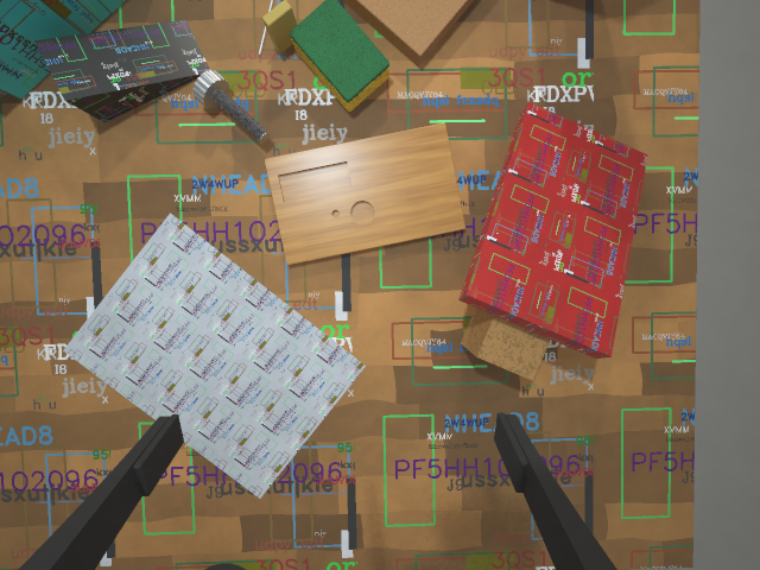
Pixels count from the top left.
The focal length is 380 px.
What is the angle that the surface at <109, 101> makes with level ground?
90 degrees
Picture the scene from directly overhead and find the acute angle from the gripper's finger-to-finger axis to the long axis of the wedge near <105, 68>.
26 degrees
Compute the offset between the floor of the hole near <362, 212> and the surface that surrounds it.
5mm
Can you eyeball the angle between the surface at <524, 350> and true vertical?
90 degrees
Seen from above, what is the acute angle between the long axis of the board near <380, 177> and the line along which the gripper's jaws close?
12 degrees
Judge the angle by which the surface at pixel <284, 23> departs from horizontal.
89 degrees
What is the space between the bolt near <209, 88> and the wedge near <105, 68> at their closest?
19mm
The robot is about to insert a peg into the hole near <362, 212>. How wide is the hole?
28mm
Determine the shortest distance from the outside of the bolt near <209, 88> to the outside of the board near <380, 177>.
16mm
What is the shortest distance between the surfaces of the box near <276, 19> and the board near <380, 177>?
118mm
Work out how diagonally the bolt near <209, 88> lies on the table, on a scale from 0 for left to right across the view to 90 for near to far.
42 degrees
